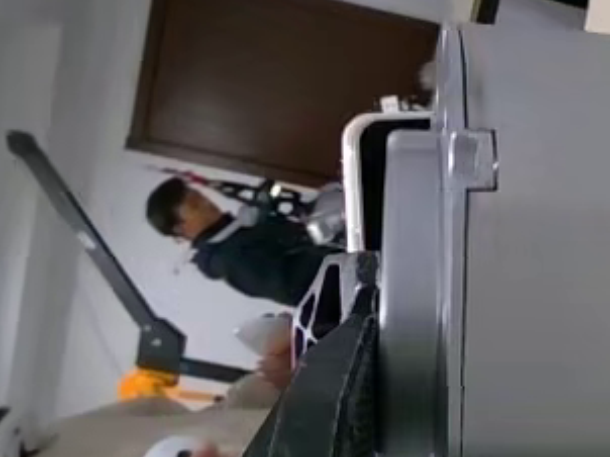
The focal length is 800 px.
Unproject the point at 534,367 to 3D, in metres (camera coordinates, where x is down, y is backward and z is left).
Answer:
(0.014, -0.076, -0.022)

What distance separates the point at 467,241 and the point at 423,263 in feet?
0.04

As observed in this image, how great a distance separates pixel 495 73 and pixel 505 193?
0.70 inches

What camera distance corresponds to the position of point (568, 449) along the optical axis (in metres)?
0.08

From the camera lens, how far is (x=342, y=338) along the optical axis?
0.295 ft

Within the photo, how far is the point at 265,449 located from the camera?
7.4cm

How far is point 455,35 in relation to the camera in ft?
0.32

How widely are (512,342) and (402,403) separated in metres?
0.02

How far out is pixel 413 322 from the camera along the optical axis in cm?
8.8

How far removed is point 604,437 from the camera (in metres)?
0.07

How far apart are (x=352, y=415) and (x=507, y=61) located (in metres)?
0.04

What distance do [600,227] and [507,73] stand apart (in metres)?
0.02

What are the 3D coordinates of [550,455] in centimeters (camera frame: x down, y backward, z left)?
(2.3, -7.6, -2.4)

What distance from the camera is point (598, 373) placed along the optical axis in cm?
7.5

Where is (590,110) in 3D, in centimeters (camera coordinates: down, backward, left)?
(-1.3, -8.5, -3.2)

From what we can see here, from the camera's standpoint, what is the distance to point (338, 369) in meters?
0.08

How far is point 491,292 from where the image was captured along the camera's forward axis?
7.8 cm
